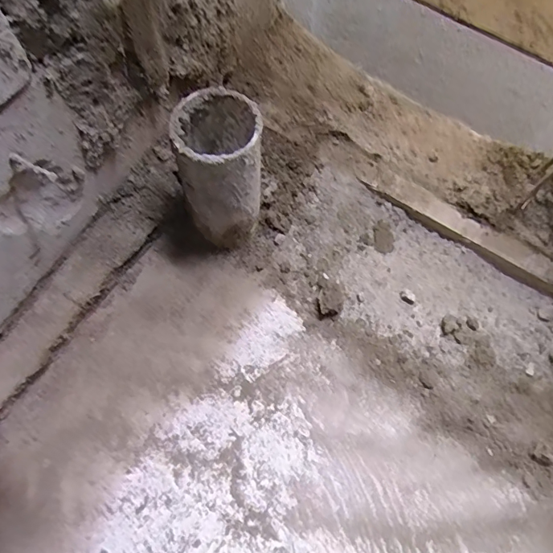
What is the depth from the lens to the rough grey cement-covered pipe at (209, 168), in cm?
53.8
